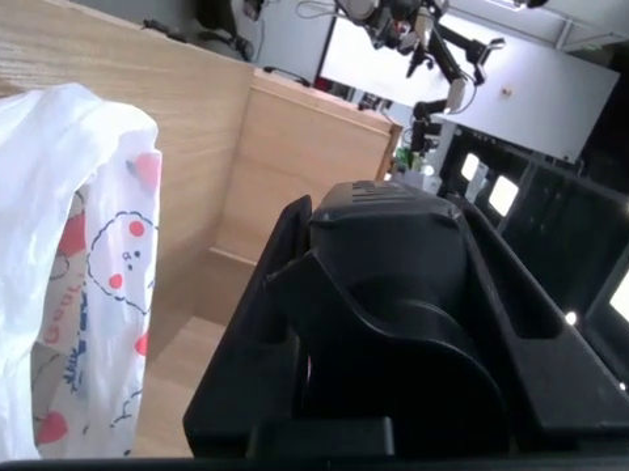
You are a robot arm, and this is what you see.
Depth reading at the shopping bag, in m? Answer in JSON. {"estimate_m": 0.19}
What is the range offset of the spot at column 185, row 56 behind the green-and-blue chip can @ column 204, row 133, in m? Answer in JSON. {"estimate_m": null}
